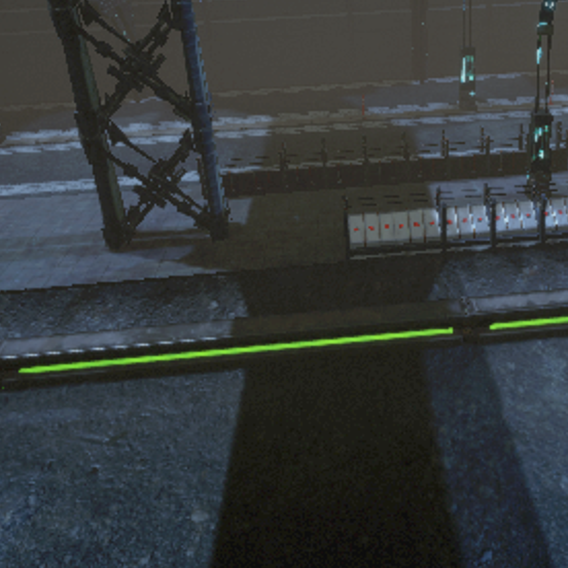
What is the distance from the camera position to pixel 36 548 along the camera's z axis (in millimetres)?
12311

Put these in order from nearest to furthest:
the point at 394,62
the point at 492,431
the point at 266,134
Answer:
1. the point at 492,431
2. the point at 266,134
3. the point at 394,62

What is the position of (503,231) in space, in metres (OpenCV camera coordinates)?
(5.36, -1.26, 15.49)

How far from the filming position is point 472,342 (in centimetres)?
1451

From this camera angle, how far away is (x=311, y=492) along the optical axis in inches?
478

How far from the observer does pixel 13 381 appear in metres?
15.6

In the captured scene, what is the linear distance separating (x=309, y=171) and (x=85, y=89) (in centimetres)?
639

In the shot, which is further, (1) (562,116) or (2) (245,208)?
(1) (562,116)

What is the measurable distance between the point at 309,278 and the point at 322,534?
6.06m

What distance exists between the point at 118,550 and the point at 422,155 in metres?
13.6

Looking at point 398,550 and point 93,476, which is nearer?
point 398,550

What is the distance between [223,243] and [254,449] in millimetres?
5885

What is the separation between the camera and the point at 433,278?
51.4 ft

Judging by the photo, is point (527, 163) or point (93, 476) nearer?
point (93, 476)

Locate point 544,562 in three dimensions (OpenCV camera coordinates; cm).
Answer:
(395, 405, 1034)

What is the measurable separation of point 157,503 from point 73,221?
9515 mm

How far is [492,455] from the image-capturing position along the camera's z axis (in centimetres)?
1204

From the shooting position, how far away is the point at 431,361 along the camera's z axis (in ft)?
46.8

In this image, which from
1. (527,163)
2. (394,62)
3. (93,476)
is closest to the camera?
(93,476)

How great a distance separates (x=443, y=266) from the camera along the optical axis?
1564 centimetres

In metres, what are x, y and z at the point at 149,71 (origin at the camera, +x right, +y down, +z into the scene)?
(-3.00, -4.89, 15.07)

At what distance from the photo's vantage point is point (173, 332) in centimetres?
1520

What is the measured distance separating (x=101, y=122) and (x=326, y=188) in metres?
6.43
